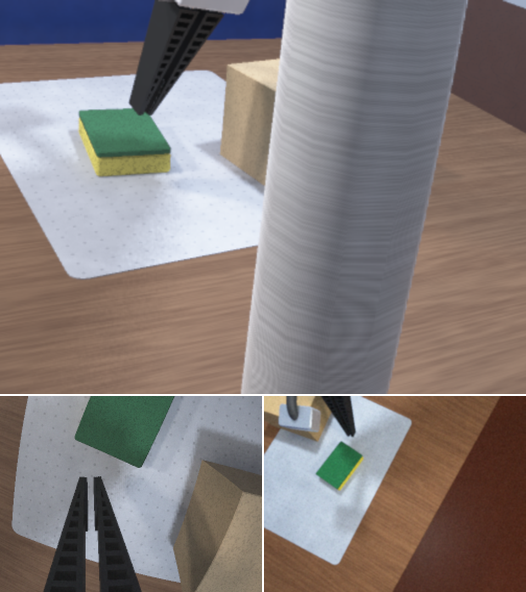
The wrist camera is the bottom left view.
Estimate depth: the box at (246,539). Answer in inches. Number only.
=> 5.7
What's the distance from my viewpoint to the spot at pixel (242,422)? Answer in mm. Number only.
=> 203
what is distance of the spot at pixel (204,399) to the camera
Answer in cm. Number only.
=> 19.5
